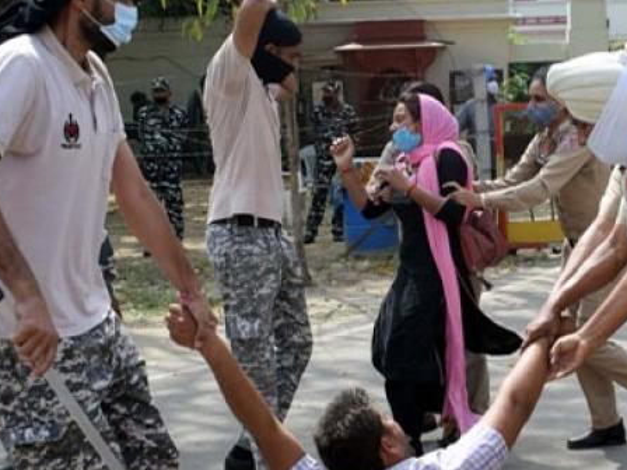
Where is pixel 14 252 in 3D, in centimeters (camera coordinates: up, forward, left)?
(-4, 378, 73)

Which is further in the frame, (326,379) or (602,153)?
(326,379)

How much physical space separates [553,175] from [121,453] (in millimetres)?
3406

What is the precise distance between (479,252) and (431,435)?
101 centimetres

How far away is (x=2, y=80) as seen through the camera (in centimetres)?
394

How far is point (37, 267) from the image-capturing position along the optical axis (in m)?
4.08

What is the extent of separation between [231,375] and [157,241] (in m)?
0.90

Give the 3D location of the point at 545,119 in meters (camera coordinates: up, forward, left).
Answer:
(0.58, 7.63, -1.16)

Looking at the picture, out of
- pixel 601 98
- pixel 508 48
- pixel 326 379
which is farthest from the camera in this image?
pixel 508 48

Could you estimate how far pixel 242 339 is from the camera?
20.3ft

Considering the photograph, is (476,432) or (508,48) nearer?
(476,432)

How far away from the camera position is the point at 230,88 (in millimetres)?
6161

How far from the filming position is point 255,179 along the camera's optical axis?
246 inches

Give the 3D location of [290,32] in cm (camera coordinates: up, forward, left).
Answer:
(81, 611, 9)

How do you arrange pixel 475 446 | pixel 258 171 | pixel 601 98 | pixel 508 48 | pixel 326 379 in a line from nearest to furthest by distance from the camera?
pixel 475 446
pixel 601 98
pixel 258 171
pixel 326 379
pixel 508 48

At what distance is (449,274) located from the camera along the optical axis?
665 centimetres

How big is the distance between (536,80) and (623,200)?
3262mm

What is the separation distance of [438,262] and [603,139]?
7.69ft

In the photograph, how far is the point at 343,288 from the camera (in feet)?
41.6

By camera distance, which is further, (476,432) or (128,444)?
(128,444)

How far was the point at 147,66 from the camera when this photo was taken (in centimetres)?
2934

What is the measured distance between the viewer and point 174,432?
7.55m

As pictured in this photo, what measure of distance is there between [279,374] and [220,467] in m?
0.63
